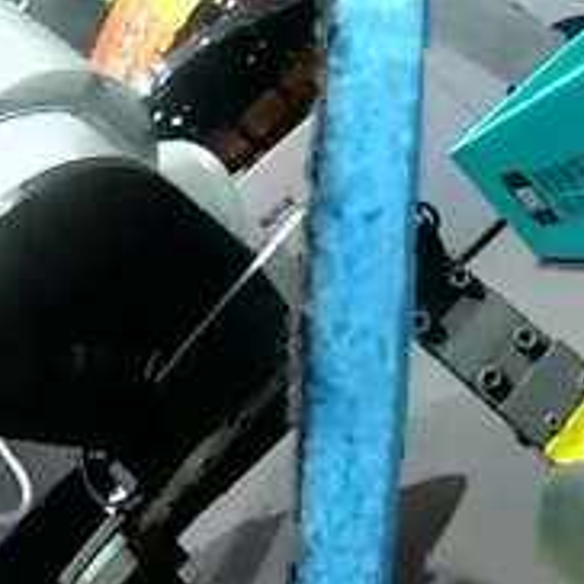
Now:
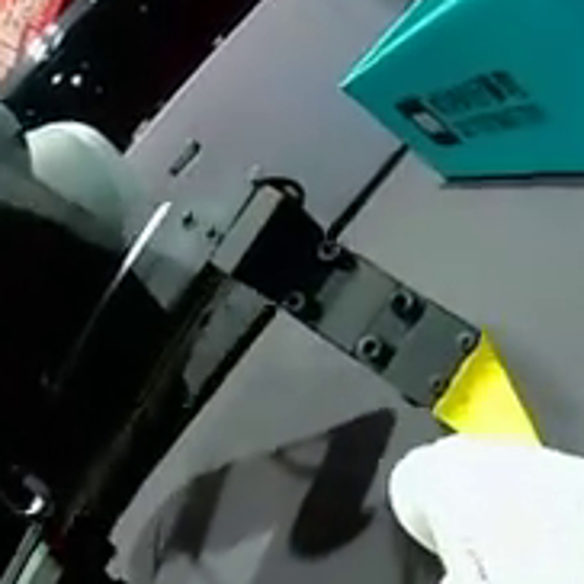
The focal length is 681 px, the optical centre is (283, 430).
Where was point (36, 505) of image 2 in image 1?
[119, 495]
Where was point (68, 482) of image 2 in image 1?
[157, 477]
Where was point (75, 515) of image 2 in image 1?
[157, 512]
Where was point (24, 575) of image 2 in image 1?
[92, 566]
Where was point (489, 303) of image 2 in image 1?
hidden
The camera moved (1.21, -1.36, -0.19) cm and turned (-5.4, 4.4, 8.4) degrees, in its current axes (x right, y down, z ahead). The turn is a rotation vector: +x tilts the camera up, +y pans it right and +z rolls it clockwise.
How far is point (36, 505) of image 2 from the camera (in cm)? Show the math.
In image 1: (119, 495)
Lens distortion: too large to triangulate
Depth: about 18.3 cm
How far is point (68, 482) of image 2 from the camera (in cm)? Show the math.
In image 1: (157, 477)
Lens distortion: too large to triangulate
Depth: about 17.5 cm
